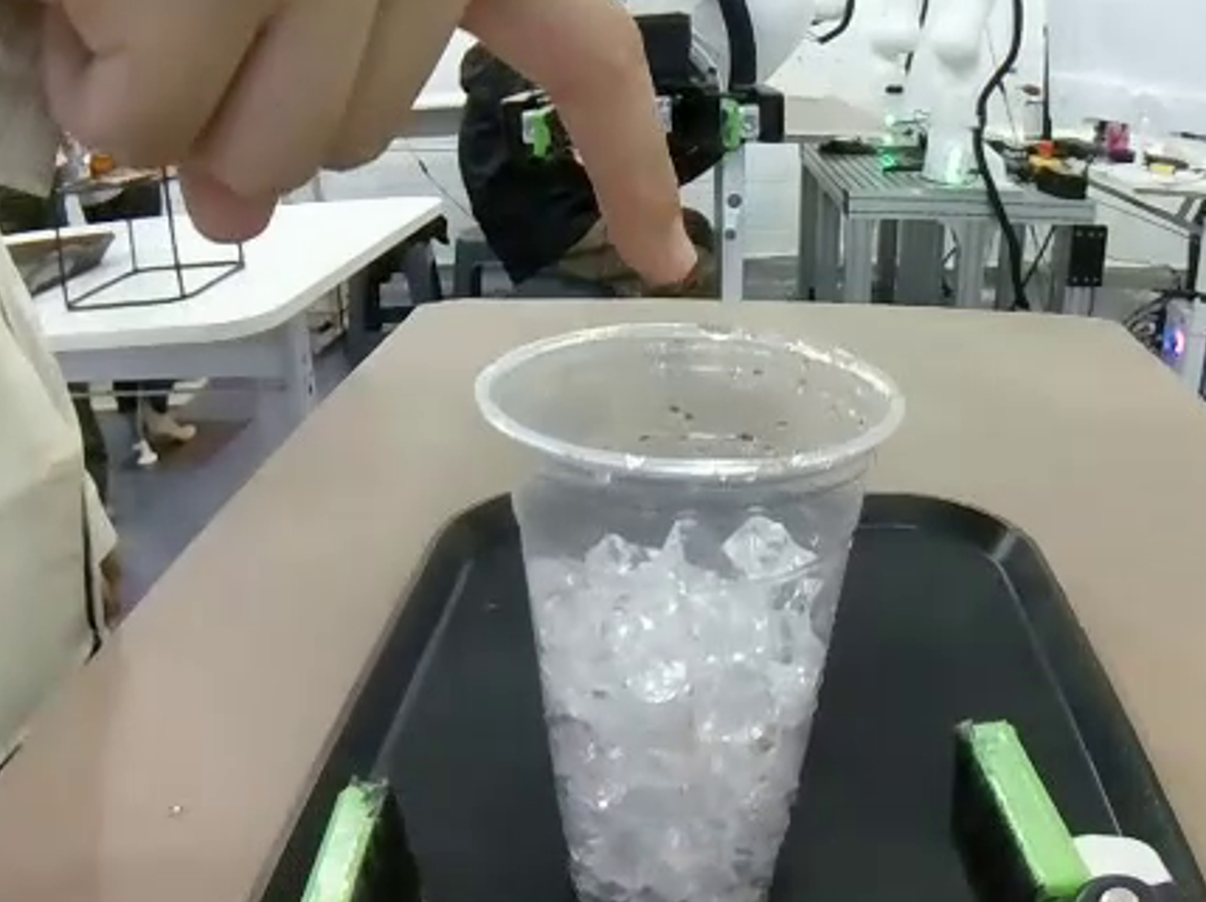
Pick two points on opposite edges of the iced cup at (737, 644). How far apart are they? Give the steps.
Physical span: about 13.8 cm
Edges: (675, 327), (778, 851)
Apparent span = sqrt((778 - 675)^2 + (851 - 327)^2) = 534 px
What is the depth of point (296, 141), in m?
0.138
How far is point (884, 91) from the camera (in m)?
2.779
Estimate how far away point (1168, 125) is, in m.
2.095
